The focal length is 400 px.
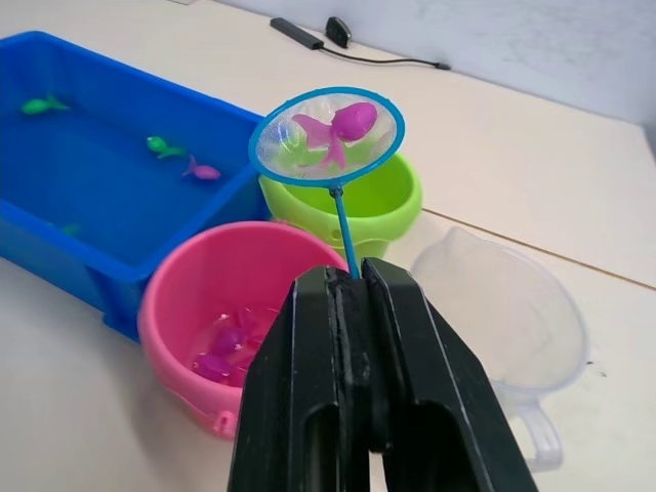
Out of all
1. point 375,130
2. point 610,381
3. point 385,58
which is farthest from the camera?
point 385,58

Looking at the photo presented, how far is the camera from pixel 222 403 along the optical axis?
167 mm

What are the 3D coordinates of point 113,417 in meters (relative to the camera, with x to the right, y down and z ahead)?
(-0.121, 0.098, 0.222)

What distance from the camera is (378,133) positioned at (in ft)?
0.63

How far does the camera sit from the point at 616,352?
1.024ft

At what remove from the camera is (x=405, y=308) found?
69 mm

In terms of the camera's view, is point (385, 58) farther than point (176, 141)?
Yes

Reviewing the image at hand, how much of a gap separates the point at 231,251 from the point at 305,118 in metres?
0.09

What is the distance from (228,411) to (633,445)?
0.876ft

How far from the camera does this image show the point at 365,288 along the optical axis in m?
0.08

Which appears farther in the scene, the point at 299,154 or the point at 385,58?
the point at 385,58

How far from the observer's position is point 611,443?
0.851ft

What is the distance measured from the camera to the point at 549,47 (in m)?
0.57

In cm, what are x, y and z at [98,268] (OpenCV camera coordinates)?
(-12.0, 1.3, 20.8)

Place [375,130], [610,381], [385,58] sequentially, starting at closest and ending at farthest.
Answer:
[375,130]
[610,381]
[385,58]

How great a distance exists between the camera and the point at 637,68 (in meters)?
0.56

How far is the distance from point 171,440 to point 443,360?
21.1 centimetres

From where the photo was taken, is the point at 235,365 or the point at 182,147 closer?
the point at 235,365

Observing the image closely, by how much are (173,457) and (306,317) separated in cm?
19.9

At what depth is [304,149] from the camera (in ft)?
0.65

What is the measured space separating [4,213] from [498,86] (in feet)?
2.11

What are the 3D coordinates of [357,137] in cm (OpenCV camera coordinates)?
(1.4, -5.2, 19.7)
